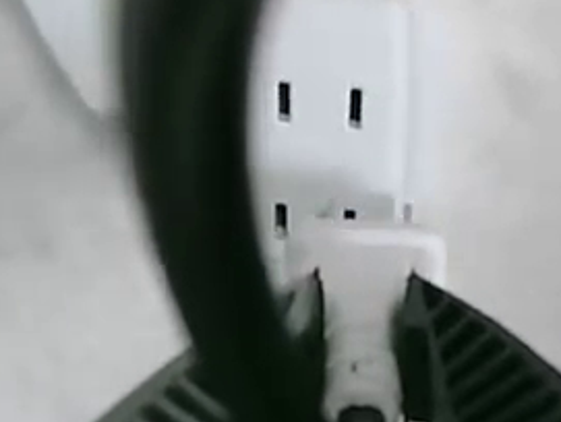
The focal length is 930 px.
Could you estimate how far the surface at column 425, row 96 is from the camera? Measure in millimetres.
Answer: I'd estimate 175 millimetres.
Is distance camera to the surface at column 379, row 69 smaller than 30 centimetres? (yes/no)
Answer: yes
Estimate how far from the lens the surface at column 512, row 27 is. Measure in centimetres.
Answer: Close to 17 centimetres.
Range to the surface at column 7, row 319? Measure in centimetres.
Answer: Around 21 centimetres.
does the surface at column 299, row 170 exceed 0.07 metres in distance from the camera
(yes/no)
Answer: yes
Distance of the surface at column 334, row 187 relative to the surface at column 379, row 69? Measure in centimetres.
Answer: Estimated: 2 centimetres.
